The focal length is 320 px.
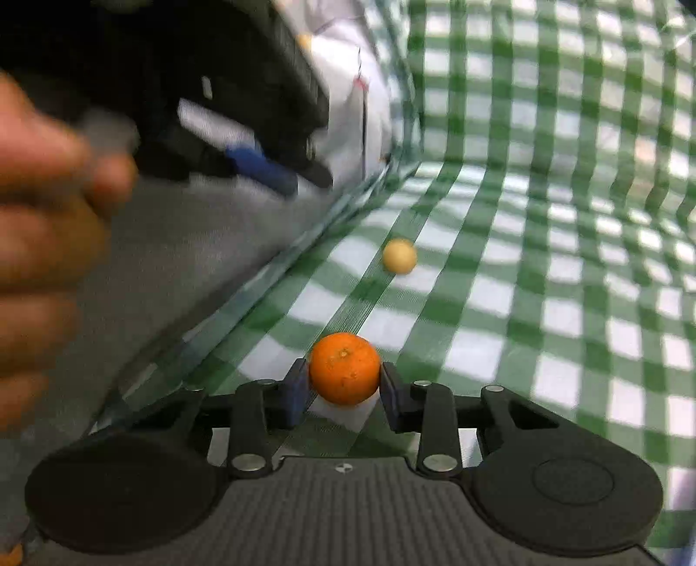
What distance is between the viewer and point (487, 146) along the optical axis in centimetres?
37.8

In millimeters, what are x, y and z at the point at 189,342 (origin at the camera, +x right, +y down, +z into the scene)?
(-104, 34, 198)

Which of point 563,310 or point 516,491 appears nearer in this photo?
point 516,491

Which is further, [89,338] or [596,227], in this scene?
[596,227]

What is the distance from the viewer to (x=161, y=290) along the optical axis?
0.17 metres

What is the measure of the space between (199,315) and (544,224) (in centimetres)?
34.0

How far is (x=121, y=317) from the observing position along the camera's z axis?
0.502 ft

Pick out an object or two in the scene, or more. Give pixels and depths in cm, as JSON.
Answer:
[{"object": "small orange", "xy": [344, 368], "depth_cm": 12.7}, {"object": "pale yellow ball-shaped fruit", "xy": [399, 256], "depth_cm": 25.3}, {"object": "white bag", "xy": [348, 86], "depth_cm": 28.8}, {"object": "green-and-white checked cloth", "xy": [543, 269], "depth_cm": 24.5}]

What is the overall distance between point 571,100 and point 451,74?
0.544ft

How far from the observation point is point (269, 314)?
231 millimetres

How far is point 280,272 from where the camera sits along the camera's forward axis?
24.8 cm

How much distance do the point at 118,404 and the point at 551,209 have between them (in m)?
0.45

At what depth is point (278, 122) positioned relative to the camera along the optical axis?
4.32 inches

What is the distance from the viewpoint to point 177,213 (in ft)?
0.56

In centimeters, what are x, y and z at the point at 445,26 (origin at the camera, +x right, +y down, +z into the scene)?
(13.3, -35.4, 30.9)

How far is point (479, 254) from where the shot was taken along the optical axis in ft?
0.88

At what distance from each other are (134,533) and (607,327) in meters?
0.29

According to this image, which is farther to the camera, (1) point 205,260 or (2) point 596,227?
(2) point 596,227
